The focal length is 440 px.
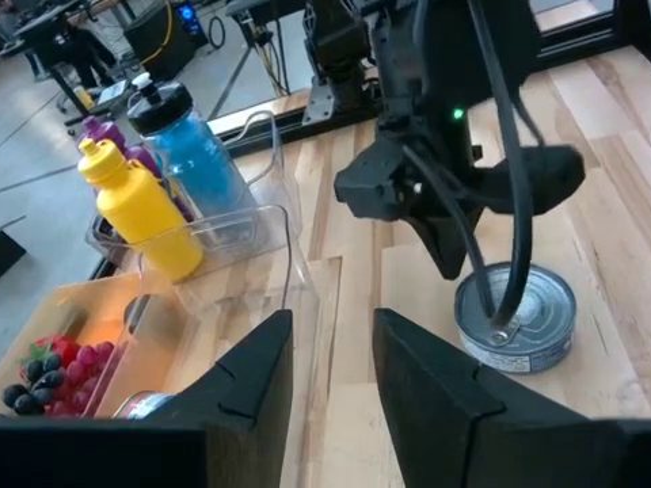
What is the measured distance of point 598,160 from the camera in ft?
1.504

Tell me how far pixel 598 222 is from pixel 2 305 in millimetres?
3058

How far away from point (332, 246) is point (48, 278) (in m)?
2.652

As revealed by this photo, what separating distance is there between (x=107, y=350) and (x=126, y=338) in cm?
2.4

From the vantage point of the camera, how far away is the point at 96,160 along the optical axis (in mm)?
453

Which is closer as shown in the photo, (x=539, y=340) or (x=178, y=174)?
(x=539, y=340)

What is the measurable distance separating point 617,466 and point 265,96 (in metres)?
3.530

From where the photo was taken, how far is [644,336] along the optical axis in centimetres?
32.3

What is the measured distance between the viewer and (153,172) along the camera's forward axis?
53.0 centimetres

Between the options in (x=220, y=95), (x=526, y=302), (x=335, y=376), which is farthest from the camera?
(x=220, y=95)

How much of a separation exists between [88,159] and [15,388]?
9.56 inches

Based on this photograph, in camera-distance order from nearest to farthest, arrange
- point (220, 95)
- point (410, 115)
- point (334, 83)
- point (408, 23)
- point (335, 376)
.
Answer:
point (408, 23) < point (410, 115) < point (335, 376) < point (334, 83) < point (220, 95)

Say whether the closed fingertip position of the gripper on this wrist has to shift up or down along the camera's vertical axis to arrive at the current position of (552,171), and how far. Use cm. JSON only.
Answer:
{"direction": "up", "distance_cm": 6.3}

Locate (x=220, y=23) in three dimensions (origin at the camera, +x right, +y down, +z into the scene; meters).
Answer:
(-1.260, -2.629, 5.155)

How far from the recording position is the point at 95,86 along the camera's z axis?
15.361ft

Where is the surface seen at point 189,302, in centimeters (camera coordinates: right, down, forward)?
(-16.6, 7.1, 52.2)

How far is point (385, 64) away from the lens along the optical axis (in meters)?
0.310

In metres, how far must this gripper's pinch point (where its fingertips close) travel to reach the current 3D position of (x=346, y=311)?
0.326

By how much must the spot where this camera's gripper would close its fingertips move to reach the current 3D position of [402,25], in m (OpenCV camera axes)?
(0.043, -0.150, 0.155)

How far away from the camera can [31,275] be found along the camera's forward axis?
2.631 metres

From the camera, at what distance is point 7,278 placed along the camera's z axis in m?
2.736

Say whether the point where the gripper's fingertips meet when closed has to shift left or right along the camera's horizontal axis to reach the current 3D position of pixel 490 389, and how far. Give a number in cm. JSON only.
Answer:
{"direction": "right", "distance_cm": 2.2}

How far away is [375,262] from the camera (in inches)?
18.33

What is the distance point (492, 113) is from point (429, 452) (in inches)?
22.80

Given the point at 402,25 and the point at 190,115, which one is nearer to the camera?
the point at 402,25

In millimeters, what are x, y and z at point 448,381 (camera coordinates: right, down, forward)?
(19, 22, 71)

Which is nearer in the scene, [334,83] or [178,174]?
[178,174]
